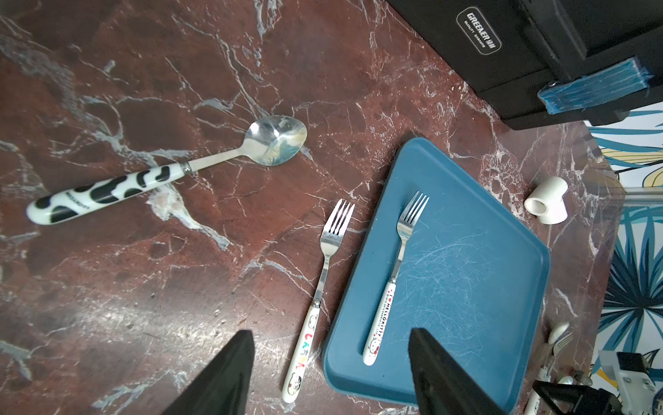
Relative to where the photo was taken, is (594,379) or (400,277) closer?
(400,277)

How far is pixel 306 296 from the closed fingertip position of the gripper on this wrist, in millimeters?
134

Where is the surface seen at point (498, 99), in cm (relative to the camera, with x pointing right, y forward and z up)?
(22.9, 31.7, 13.7)

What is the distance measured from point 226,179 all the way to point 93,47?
112 millimetres

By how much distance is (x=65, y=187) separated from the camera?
0.490 feet

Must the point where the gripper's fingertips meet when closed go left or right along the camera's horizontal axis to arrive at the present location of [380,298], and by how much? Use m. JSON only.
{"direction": "right", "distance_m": 0.054}

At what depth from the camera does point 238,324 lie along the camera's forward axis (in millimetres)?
198

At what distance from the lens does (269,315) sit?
0.687 feet

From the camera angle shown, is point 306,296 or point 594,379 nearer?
point 306,296

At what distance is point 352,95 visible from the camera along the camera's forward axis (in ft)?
0.787

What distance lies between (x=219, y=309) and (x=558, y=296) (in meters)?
0.607

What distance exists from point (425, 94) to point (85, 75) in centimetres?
31.0

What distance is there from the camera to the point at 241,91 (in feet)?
0.636

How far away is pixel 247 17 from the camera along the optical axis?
0.194 meters

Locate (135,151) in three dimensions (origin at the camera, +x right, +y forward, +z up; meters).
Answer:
(-0.139, 0.165, 0.036)

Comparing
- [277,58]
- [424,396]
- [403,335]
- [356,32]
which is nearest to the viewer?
[424,396]

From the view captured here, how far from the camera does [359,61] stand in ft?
0.797

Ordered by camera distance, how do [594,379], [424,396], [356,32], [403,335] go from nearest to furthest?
[424,396], [356,32], [403,335], [594,379]

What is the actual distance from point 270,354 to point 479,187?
1.031 feet

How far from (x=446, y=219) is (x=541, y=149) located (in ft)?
0.902

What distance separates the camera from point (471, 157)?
12.82 inches

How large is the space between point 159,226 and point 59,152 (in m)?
0.070

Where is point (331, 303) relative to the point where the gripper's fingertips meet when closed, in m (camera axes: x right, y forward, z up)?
(0.000, 0.141, -0.042)

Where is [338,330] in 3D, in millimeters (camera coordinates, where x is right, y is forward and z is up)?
(8, 236, -117)

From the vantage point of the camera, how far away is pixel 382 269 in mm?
256

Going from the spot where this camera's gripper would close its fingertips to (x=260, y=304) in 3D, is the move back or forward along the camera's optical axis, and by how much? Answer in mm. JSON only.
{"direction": "forward", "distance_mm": 110}
